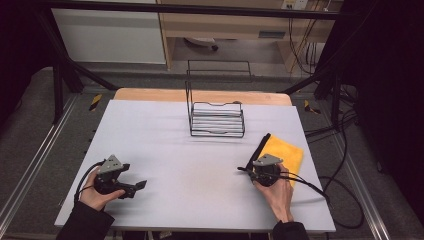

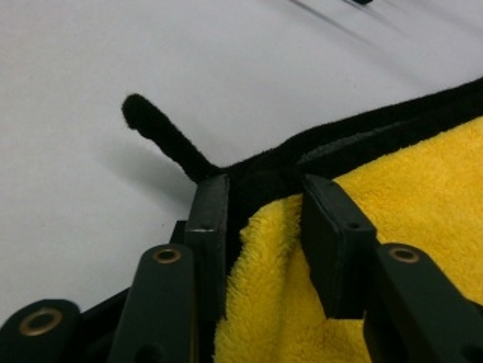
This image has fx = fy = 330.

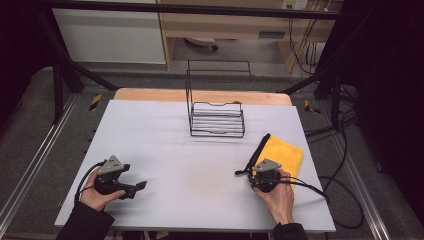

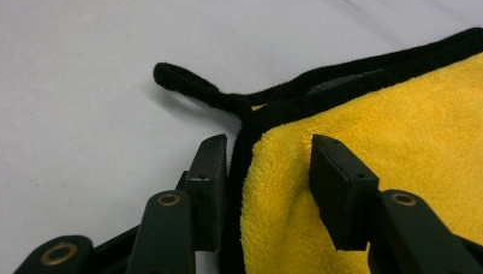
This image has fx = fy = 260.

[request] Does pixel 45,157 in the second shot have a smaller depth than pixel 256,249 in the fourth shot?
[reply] no
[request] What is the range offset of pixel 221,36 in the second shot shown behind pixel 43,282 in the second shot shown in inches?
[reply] 2.2 in
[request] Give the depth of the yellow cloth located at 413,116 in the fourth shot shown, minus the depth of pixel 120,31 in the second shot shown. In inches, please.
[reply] -1.2 in
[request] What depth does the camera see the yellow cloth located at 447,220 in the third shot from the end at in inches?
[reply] 4.3 in
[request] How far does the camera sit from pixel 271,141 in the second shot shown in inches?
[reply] 5.3 in
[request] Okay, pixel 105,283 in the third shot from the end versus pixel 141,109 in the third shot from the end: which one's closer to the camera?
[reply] pixel 105,283 in the third shot from the end
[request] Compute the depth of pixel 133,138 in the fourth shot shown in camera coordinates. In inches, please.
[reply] 4.4 in
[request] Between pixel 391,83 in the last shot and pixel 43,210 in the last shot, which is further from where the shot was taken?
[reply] pixel 391,83 in the last shot
